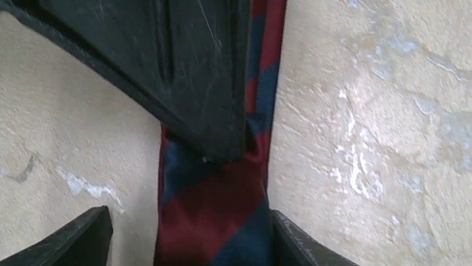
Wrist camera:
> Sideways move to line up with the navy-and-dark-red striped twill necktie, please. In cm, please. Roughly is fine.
right 1 cm
